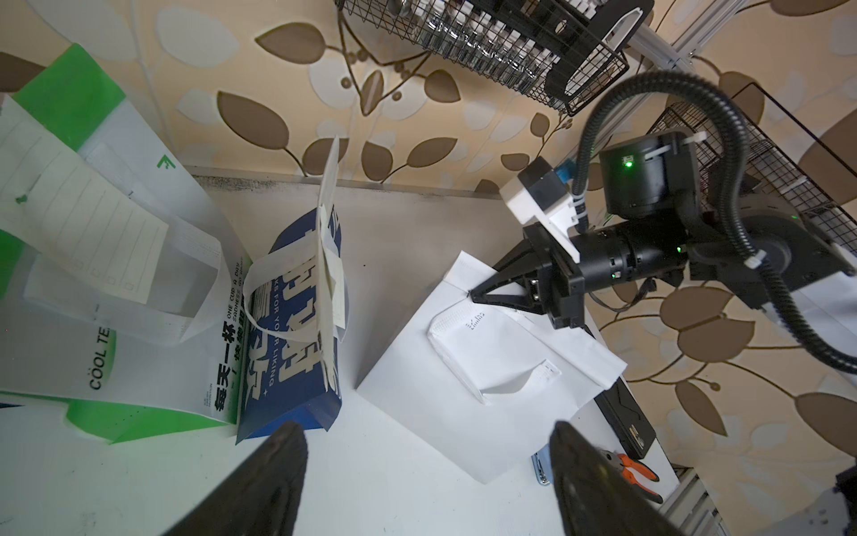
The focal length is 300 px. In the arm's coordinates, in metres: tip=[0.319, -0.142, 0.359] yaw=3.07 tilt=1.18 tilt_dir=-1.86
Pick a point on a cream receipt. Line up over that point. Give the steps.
Cream receipt: pixel (83, 218)
Spot straight below the gripper: (290, 491)
Gap right in the image ≈ -0.184 m
Gap up in the image ≈ 0.123 m
Image right, in the arm's axes = (cos(yaw), sin(yaw)) = (cos(3.07), sin(3.07)) = (-0.997, 0.072)
Image up, in the arm's axes = (-sin(yaw), cos(yaw)) = (-0.072, -0.997)
Move = gap right × image right + gap up × image up = -0.184 × (-0.997, 0.072) + 0.123 × (-0.072, -0.997) = (0.175, -0.136) m
Goal = tip + move = (0.319, -0.142) + (0.175, -0.136) = (0.494, -0.278) m
Distance to move = √(0.175² + (-0.136)²) = 0.222 m
Lined up to begin with (within 0.02 m)? 0.222 ≥ 0.02, so no
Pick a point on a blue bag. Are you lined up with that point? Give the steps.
Blue bag: pixel (292, 362)
Spot straight below the gripper: (290, 491)
Gap right in the image ≈ -0.037 m
Gap up in the image ≈ 0.085 m
Image right, in the arm's axes = (cos(yaw), sin(yaw)) = (cos(3.07), sin(3.07)) = (-0.997, 0.072)
Image up, in the arm's axes = (-sin(yaw), cos(yaw)) = (-0.072, -0.997)
Move = gap right × image right + gap up × image up = -0.037 × (-0.997, 0.072) + 0.085 × (-0.072, -0.997) = (0.031, -0.087) m
Goal = tip + move = (0.319, -0.142) + (0.031, -0.087) = (0.350, -0.229) m
Distance to move = √(0.031² + (-0.087)²) = 0.092 m
Lined up (within 0.02 m)? 0.092 ≥ 0.02, so no
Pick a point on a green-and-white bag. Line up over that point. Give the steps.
Green-and-white bag: pixel (115, 333)
Spot straight below the gripper: (290, 491)
Gap right in the image ≈ -0.150 m
Gap up in the image ≈ 0.071 m
Image right, in the arm's axes = (cos(yaw), sin(yaw)) = (cos(3.07), sin(3.07)) = (-0.997, 0.072)
Image up, in the arm's axes = (-sin(yaw), cos(yaw)) = (-0.072, -0.997)
Move = gap right × image right + gap up × image up = -0.150 × (-0.997, 0.072) + 0.071 × (-0.072, -0.997) = (0.144, -0.082) m
Goal = tip + move = (0.319, -0.142) + (0.144, -0.082) = (0.463, -0.224) m
Distance to move = √(0.144² + (-0.082)²) = 0.166 m
Lined up to begin with (within 0.02 m)? 0.166 ≥ 0.02, so no
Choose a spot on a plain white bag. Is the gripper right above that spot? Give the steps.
Plain white bag: pixel (487, 399)
Spot straight below the gripper: (290, 491)
Gap right in the image ≈ 0.168 m
Gap up in the image ≈ 0.075 m
Image right, in the arm's axes = (cos(yaw), sin(yaw)) = (cos(3.07), sin(3.07)) = (-0.997, 0.072)
Image up, in the arm's axes = (-sin(yaw), cos(yaw)) = (-0.072, -0.997)
Move = gap right × image right + gap up × image up = 0.168 × (-0.997, 0.072) + 0.075 × (-0.072, -0.997) = (-0.173, -0.063) m
Goal = tip + move = (0.319, -0.142) + (-0.173, -0.063) = (0.146, -0.205) m
Distance to move = √((-0.173)² + (-0.063)²) = 0.184 m
Lined up (within 0.02 m)? 0.184 ≥ 0.02, so no
